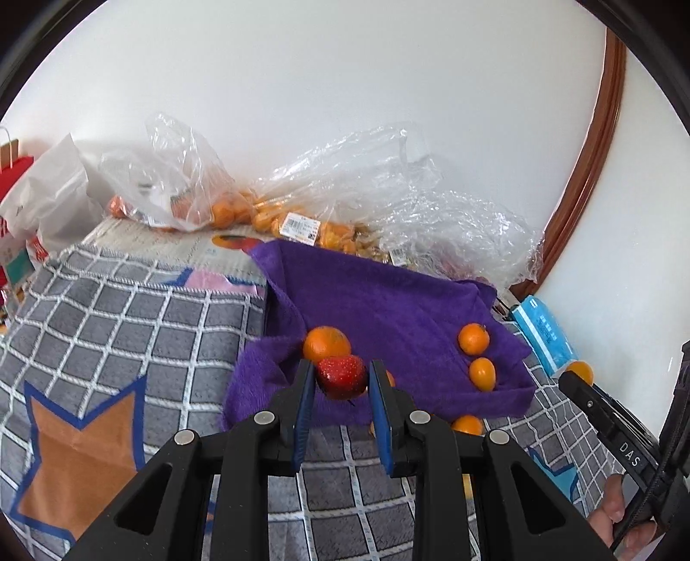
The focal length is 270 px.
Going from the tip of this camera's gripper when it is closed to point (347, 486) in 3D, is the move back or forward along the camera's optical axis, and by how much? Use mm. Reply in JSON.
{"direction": "forward", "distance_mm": 24}

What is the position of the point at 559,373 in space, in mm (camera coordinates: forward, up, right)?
(337, -130, 389)

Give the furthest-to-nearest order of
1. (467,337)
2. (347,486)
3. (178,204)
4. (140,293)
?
(467,337)
(178,204)
(140,293)
(347,486)

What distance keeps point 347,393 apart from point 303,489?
0.10m

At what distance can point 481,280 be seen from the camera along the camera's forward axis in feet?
1.55

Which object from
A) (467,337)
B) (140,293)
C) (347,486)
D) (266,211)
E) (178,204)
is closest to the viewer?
(347,486)

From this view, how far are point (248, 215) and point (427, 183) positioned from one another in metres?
0.30

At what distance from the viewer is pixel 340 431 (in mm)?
190

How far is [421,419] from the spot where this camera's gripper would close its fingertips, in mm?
62

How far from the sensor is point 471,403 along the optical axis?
0.708 feet

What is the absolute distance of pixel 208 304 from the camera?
0.781 ft

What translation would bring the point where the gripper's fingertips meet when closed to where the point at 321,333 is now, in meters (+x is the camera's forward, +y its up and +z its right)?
(0.088, 0.007, -0.015)

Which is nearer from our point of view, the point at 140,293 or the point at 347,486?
the point at 347,486

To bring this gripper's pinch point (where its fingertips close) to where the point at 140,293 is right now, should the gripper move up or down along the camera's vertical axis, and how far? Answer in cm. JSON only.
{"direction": "up", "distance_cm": 4.1}

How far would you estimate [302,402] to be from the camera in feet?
0.28

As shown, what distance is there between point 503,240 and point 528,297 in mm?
188

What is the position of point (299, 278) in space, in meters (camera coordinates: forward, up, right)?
(0.306, 0.025, -0.047)

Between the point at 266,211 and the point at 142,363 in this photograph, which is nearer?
the point at 142,363

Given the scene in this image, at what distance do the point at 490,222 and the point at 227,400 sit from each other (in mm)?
361

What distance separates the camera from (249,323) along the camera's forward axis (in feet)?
0.79

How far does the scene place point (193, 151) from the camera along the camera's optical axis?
0.678 feet

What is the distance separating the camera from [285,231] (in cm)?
37.3

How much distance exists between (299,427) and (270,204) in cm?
35.6

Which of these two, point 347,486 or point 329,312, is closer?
point 347,486

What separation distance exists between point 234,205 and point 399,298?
28.1 centimetres

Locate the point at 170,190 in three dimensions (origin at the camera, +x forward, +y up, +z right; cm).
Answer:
(21.5, 11.3, -17.5)

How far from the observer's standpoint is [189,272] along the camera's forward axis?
0.26 m
